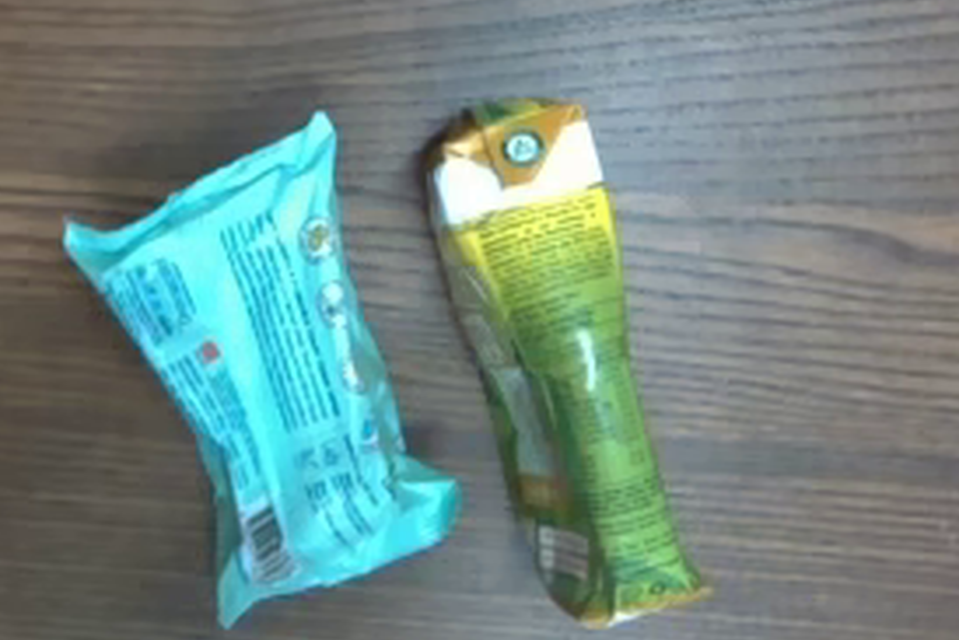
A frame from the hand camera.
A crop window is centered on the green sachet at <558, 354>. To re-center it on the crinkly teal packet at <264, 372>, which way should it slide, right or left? left
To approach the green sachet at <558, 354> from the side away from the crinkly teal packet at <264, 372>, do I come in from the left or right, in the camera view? right
